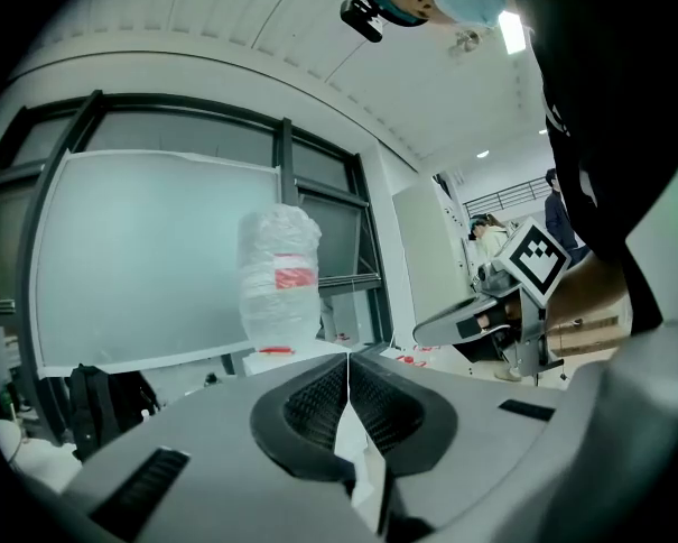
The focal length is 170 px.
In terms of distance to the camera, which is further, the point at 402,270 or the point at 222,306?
the point at 402,270

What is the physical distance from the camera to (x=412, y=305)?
1.504 m

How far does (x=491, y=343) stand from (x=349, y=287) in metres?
1.325

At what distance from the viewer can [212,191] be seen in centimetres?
94.8

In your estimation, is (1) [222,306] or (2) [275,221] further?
(1) [222,306]

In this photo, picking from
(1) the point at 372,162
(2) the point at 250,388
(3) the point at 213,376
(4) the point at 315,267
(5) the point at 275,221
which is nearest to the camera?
(2) the point at 250,388

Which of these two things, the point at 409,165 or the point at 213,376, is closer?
the point at 213,376

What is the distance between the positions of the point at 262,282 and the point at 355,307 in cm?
148.7

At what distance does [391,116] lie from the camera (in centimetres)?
162.7

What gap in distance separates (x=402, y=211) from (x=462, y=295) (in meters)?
0.953

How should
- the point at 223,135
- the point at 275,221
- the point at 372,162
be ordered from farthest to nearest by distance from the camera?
the point at 372,162
the point at 223,135
the point at 275,221

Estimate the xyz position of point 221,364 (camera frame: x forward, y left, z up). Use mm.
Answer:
(890, 762, -594)

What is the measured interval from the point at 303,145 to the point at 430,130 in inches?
72.94

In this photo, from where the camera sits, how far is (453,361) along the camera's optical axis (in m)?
1.146

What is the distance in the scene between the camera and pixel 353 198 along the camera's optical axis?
1.675 meters

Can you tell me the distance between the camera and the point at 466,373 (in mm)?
1089

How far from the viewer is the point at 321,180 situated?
1.681 metres

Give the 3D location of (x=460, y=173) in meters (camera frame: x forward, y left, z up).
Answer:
(5.091, -4.646, 3.822)

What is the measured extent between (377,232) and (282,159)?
1.164 metres

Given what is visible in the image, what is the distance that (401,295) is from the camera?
5.209 feet

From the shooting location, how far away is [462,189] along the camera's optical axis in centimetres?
514.2

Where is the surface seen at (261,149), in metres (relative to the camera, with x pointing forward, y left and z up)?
(1.279, 0.717, 1.111)

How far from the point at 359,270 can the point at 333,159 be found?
1403mm
